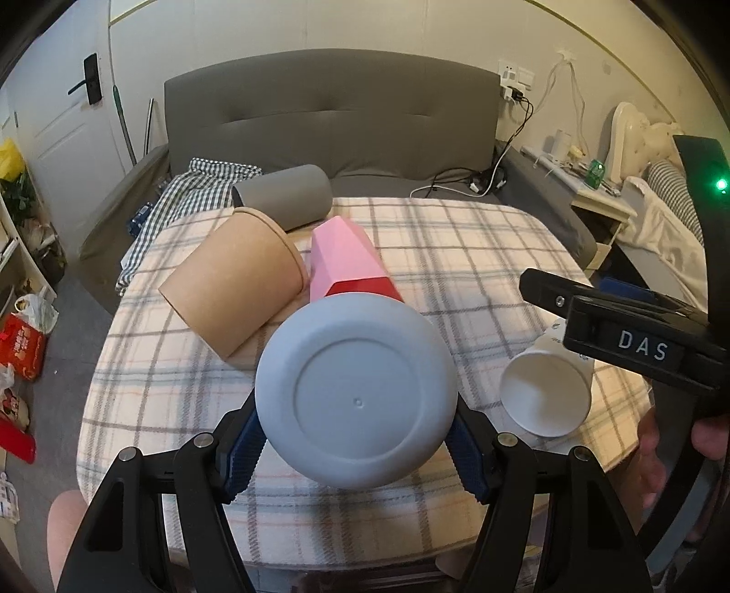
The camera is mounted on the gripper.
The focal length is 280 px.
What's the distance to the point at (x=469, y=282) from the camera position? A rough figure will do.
Approx. 27 centimetres.
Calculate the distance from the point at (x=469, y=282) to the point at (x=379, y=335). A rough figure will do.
Approx. 22 centimetres.
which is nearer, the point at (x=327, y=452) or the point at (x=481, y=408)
The point at (x=327, y=452).
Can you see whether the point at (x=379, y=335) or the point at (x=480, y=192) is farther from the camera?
The point at (x=480, y=192).
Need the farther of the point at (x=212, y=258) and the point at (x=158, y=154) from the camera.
The point at (x=158, y=154).
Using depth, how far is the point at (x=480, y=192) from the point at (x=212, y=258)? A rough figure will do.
Approx. 93 centimetres.
